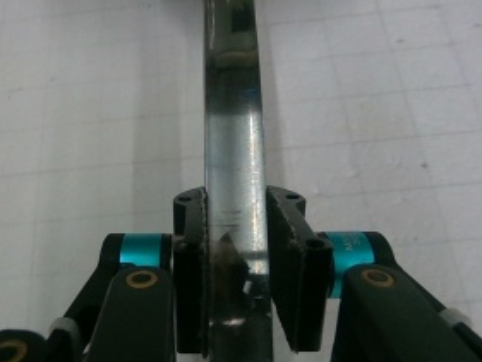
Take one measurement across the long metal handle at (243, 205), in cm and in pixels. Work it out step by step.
Physical span ≈ 1.3 cm
Endpoints: (207, 206), (264, 205)
Span in the image = sqrt((264 - 207)^2 + (206 - 205)^2) = 57 px
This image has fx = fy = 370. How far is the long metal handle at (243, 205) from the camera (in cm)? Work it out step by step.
Depth = focal length * physical span / span in the image = 370 * 1.3 / 57 = 8.4 cm
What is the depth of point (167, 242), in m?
0.080
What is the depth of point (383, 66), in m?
0.147
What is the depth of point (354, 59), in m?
0.150
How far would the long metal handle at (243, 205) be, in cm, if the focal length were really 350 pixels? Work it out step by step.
Depth = focal length * physical span / span in the image = 350 * 1.3 / 57 = 8.0 cm
